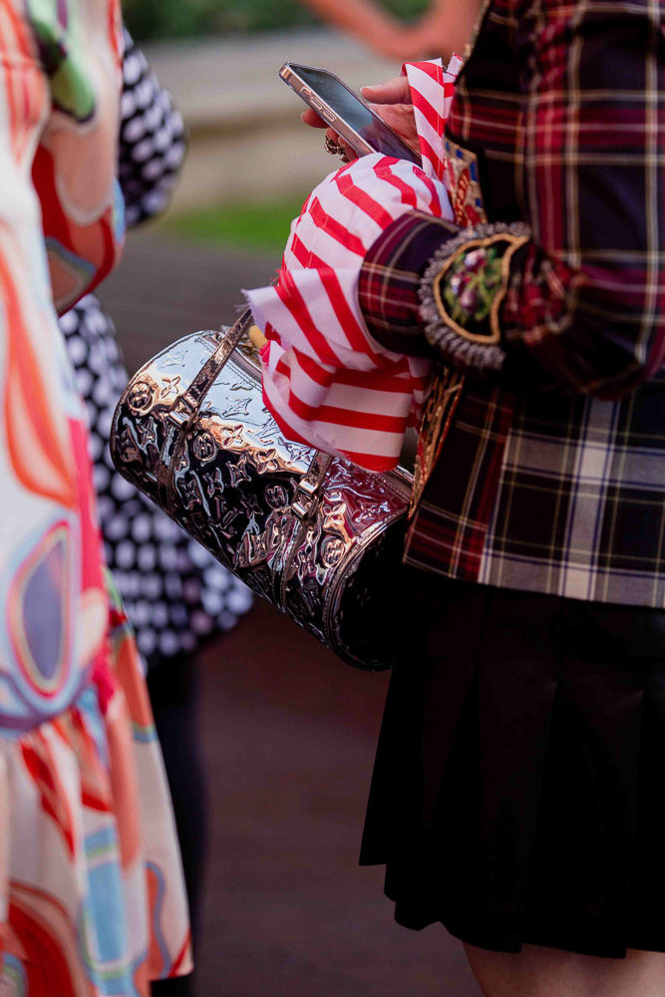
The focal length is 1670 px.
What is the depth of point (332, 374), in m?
1.204
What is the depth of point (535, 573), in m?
1.138
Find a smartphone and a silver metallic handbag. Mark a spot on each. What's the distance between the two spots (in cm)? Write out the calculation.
Smartphone: pixel (345, 112), depth ≈ 125.9 cm
Silver metallic handbag: pixel (266, 495), depth ≈ 130.6 cm
Gap across the image ≈ 29.5 cm
Depth gap = 130.6 - 125.9 = 4.7 cm
Total distance = √(gap across the image² + depth gap²) = √(29.5² + 4.7²) = 29.9 cm
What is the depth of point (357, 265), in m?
1.147
